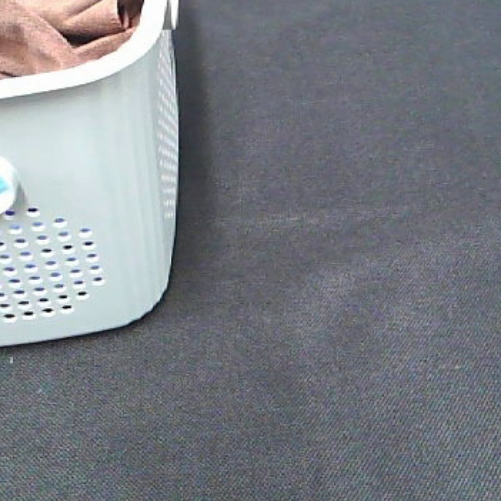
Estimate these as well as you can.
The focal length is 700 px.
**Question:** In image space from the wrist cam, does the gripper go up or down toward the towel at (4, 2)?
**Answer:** up

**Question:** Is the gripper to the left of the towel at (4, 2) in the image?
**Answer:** No.

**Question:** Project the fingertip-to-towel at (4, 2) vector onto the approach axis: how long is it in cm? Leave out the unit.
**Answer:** 36.7

